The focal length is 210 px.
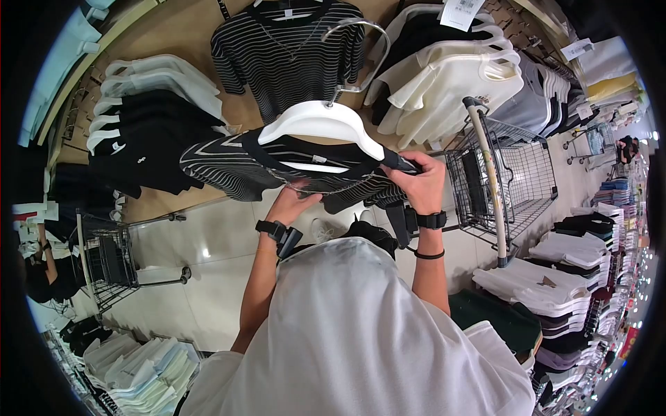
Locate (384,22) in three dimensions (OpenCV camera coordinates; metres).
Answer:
(0.168, -0.665, 0.559)

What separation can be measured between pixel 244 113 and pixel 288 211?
785mm

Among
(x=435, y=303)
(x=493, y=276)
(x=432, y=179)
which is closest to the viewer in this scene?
(x=432, y=179)

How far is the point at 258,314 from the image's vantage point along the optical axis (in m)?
0.312

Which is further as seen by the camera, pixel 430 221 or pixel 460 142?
pixel 460 142

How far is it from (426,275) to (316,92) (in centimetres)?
83.5

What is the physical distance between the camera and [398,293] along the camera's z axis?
30.8 cm

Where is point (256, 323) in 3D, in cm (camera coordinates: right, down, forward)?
(-13.8, 20.1, 29.7)

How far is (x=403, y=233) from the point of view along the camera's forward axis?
1.073ft

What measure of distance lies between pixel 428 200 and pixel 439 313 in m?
0.172

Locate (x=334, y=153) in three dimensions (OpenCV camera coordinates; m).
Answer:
(-0.006, -0.073, 0.308)

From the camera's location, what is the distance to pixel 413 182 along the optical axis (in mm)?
297

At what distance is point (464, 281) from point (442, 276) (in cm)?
146.3

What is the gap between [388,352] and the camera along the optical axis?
0.600 ft

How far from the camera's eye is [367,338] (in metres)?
0.209

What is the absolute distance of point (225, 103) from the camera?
32.34 inches

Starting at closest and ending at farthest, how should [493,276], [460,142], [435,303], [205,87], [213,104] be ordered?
[435,303], [205,87], [213,104], [460,142], [493,276]

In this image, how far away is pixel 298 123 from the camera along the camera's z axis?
8.12 inches

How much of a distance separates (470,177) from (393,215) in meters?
0.701

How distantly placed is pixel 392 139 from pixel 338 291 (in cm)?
128.8

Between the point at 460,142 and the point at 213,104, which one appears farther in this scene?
the point at 460,142

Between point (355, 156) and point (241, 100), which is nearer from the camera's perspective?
point (355, 156)

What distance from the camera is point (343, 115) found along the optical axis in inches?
8.01
